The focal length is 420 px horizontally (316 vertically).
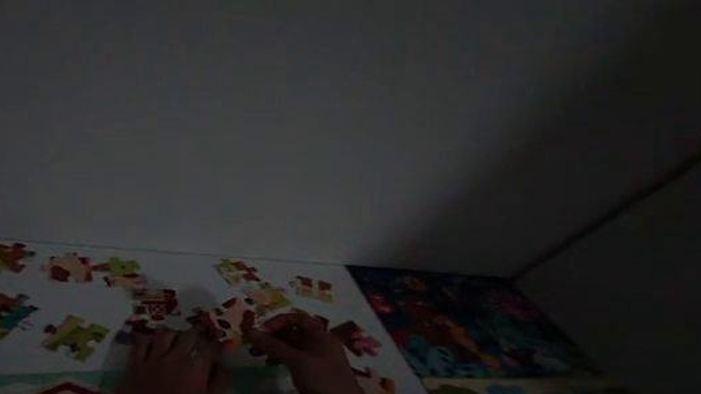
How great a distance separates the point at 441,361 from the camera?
548 mm

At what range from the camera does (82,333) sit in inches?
13.05

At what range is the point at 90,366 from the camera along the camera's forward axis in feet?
1.006

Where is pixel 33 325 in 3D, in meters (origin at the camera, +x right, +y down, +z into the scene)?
(-0.293, 0.159, 0.313)

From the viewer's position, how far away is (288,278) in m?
0.570

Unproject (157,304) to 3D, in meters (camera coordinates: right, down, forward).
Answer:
(-0.204, 0.156, 0.415)

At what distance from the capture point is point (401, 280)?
69.9cm

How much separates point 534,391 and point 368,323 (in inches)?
8.57

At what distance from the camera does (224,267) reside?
535 millimetres

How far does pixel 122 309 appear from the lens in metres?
0.385

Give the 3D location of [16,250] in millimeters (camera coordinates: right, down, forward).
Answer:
(-377, 75, 390)

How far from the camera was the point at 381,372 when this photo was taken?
48.1 cm

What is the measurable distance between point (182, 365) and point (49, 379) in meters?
0.120

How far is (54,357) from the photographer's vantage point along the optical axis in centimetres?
29.6
